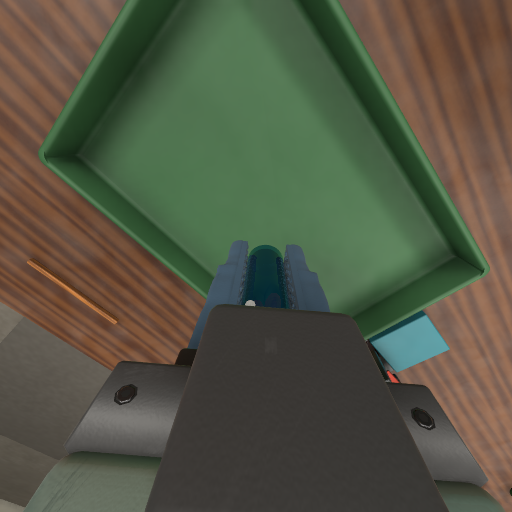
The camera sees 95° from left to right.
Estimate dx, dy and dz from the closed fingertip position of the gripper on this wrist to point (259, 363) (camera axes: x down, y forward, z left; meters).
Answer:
(0.019, -0.131, 0.007)

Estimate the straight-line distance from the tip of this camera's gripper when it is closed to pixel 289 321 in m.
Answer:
0.123

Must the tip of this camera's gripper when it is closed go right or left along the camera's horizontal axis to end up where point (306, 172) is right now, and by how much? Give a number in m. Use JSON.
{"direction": "right", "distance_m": 0.051}

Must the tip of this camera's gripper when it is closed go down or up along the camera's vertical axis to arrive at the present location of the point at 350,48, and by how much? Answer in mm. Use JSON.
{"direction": "up", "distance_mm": 164}

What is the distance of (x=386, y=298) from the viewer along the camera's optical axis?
1.099ft

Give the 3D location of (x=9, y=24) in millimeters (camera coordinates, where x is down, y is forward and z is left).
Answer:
(-221, 224, 236)

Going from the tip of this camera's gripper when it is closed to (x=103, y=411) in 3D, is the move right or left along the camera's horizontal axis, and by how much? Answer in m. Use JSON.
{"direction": "left", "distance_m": 0.040}

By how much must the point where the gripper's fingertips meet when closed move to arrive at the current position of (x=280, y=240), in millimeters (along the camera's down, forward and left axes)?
(-18, 139, -25)

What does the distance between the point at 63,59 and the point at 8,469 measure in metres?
3.786

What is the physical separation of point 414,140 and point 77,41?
0.334m

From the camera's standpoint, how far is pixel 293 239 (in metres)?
0.306

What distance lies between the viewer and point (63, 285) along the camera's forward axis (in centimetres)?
35.0

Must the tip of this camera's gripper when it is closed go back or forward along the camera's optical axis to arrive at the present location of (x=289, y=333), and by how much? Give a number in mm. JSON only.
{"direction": "back", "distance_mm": 125}

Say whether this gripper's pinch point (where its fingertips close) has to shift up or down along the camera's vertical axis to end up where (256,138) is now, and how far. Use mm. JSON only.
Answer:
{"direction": "up", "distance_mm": 126}

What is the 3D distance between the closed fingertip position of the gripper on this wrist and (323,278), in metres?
0.187

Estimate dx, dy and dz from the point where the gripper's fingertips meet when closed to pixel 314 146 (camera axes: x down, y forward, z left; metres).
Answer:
(-0.118, 0.088, -0.057)

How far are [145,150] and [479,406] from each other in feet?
2.369

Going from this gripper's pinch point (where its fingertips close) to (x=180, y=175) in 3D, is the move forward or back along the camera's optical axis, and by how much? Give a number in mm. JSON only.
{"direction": "forward", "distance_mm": 107}

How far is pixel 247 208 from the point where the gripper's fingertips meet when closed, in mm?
135

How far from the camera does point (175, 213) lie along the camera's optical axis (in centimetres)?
29.6
